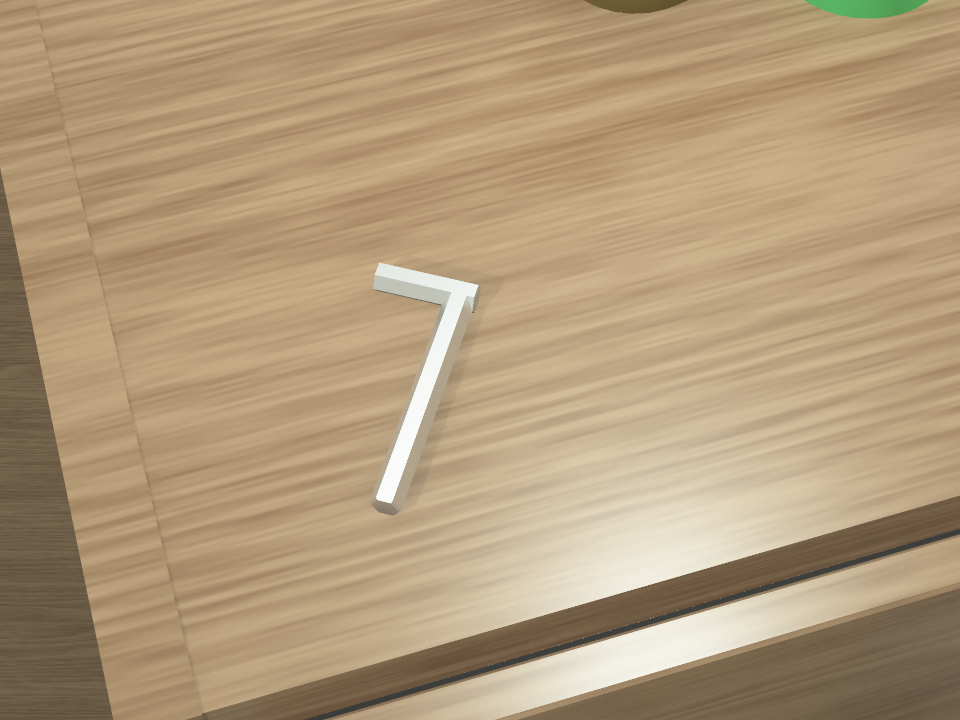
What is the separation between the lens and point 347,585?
0.363 meters

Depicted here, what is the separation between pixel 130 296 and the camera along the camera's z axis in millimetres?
405

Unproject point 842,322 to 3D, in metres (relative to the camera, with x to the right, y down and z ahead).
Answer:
(0.081, -0.008, 0.398)

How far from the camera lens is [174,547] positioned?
0.369 meters

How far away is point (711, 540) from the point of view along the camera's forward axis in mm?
368

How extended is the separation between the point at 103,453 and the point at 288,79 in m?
0.113

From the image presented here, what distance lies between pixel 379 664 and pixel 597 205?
126 mm

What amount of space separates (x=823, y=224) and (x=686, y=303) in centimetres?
4.0

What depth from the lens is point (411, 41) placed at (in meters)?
0.448

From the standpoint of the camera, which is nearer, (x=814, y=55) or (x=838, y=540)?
(x=838, y=540)

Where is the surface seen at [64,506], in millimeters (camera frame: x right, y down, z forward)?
(-389, 137, 1664)

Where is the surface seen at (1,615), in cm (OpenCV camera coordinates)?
(-43.2, 23.1, 160.2)

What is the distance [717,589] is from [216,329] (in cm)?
12.5

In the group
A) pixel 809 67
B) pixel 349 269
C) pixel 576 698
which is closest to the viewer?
pixel 576 698

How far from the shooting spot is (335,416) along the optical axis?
15.20 inches

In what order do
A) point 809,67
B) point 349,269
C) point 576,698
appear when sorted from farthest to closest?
point 809,67 > point 349,269 > point 576,698

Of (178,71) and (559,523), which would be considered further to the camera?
(178,71)

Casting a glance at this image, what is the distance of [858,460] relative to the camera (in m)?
0.378

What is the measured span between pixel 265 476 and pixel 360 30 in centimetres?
13.1

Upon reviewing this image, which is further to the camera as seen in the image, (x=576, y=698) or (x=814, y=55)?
(x=814, y=55)

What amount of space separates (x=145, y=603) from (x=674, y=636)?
11.1 cm

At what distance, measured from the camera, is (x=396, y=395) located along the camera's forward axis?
389 mm

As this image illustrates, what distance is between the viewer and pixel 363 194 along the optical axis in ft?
1.380
